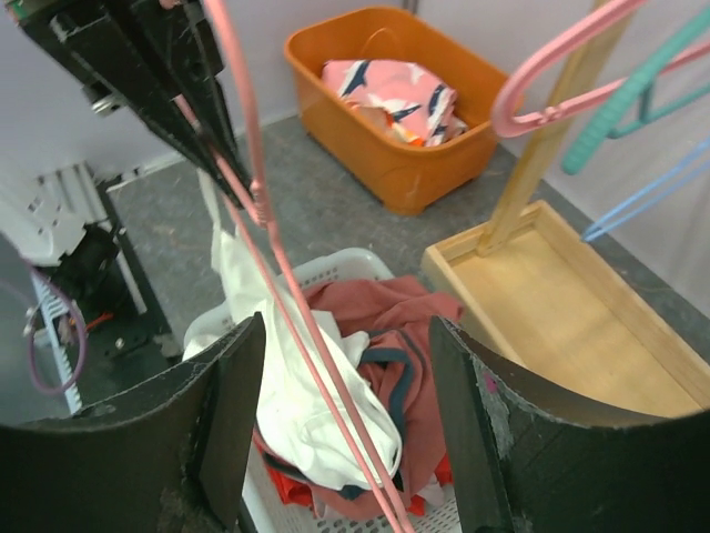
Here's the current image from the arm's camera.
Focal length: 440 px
Question: Gripper fingertips to the red garment seen at <397, 305>, straight line: at most 20cm?
Answer: no

Question: Would the gripper fingertips be able to reach the basket seen at <351, 263> by moving at most 62cm in a straight line?
Answer: yes

